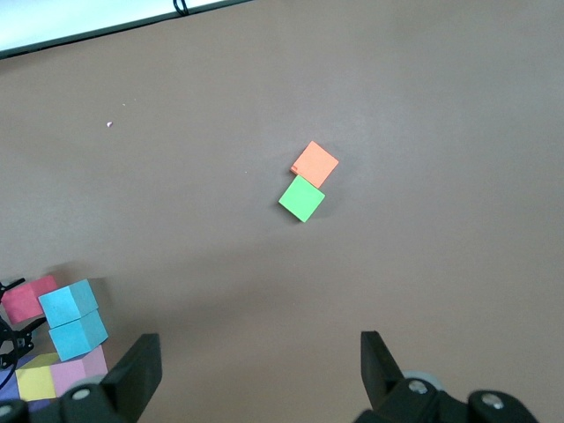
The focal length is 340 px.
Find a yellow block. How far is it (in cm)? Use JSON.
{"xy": [36, 385], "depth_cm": 60.5}
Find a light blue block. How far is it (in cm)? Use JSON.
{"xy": [69, 303], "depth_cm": 60.0}
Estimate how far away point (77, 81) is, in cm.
63.5
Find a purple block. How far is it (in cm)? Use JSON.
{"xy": [89, 365], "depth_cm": 62.0}
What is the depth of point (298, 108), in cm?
63.7
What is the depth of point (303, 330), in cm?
66.2
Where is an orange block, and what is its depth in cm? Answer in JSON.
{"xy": [315, 163], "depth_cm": 58.2}
